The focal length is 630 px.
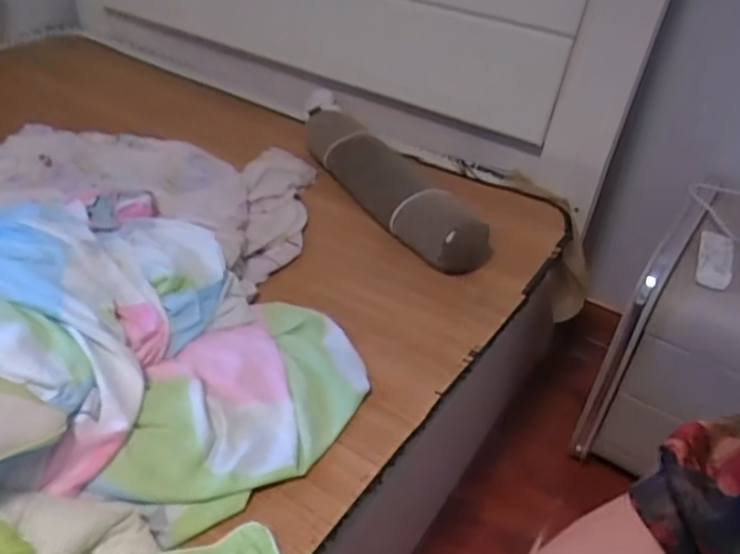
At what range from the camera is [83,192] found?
1.059 metres

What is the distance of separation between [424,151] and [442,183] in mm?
155

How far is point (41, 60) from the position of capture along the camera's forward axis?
1.381 metres

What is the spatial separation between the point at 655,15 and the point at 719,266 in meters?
0.519

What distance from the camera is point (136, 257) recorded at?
2.706 ft

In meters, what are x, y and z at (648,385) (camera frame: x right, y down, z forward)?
(0.466, 0.181, 1.052)

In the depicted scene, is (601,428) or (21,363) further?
(601,428)

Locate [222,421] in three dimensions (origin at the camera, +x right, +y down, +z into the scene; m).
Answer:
(-0.165, 0.162, 0.705)

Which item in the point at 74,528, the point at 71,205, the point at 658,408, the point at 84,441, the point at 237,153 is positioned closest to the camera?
the point at 74,528

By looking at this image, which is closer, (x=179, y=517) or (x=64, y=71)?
(x=179, y=517)

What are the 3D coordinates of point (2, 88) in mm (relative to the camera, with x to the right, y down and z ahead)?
(-820, -420, 1401)

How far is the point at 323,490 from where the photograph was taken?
0.671m

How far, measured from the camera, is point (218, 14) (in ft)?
4.278

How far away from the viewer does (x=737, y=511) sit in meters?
0.283

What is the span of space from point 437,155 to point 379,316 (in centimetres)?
46.1

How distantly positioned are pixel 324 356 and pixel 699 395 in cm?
65.0

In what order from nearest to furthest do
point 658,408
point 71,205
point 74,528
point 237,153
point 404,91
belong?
point 74,528 → point 71,205 → point 658,408 → point 404,91 → point 237,153

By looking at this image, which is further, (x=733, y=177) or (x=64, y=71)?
(x=64, y=71)

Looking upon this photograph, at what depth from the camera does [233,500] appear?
643mm

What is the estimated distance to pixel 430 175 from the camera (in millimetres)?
1160

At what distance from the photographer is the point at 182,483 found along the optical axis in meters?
0.644

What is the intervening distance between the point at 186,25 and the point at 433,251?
0.830 m

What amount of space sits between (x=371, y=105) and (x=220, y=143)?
0.379 metres
